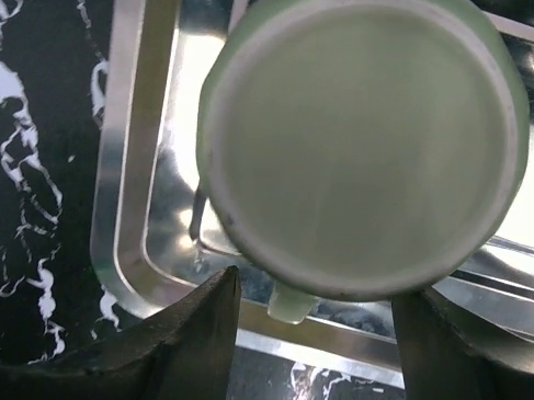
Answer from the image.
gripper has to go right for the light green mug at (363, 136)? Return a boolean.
True
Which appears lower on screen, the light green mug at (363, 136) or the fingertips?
The fingertips
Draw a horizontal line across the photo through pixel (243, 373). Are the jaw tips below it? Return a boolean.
False
